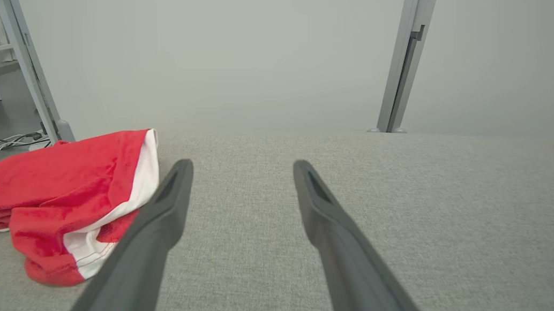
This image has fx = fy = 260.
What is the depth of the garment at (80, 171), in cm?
27.2
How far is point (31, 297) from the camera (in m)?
0.20
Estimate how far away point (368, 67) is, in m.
0.63
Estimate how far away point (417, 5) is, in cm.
56.4
